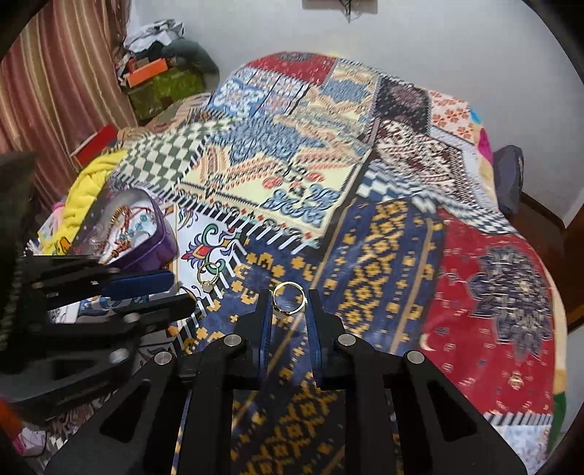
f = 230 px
[request] From the camera's point of view, is the spot at pixel (257, 239) more than 10 cm away?
[reply] Yes
[request] The spot at pixel (282, 164) is how far from the camera? Answer in cm. No need to be exact.
[reply] 20
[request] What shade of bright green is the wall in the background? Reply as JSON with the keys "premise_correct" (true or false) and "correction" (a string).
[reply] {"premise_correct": false, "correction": "The wall is pale grey, not bright green."}
[request] Which sits in front relative to the camera, the spot at pixel (272, 82) or the spot at pixel (137, 210)?
[reply] spot at pixel (137, 210)
[request] Please tell me the depth of the purple heart-shaped tin at pixel (162, 245) as seen from the camera. Answer in cm. No need to be exact.
[reply] 17
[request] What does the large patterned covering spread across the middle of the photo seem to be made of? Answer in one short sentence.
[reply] It seems to be made of fabric.
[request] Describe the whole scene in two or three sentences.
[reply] A black gripper reaches over a surface covered with a colourful patchwork of printed fabrics. An open purple container sits on the left, near some yellow material. Behind are a pale grey wall, a brownish curtain and a cluttered group of items in the upper left corner.
